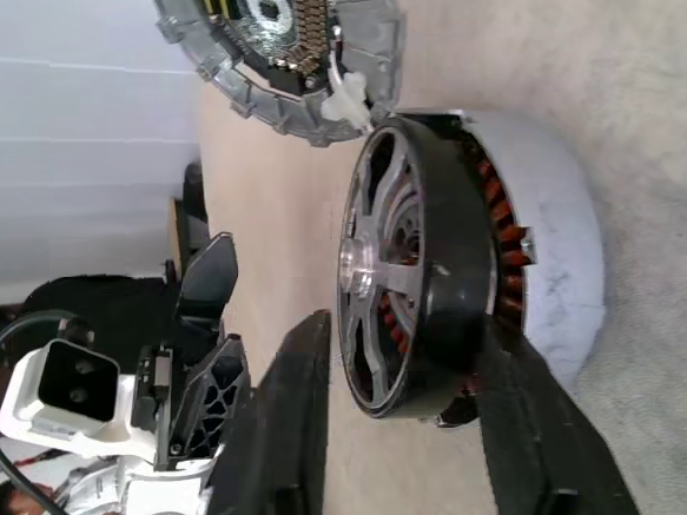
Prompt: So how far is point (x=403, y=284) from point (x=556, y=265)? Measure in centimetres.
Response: 3.3 centimetres

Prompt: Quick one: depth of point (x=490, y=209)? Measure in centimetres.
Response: 9.3 centimetres

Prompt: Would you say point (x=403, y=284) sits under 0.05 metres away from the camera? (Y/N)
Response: N

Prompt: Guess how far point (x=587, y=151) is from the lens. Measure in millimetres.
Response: 111 millimetres

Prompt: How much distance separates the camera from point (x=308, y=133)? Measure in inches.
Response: 6.2 inches

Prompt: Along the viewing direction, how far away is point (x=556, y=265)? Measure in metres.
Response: 0.097 metres

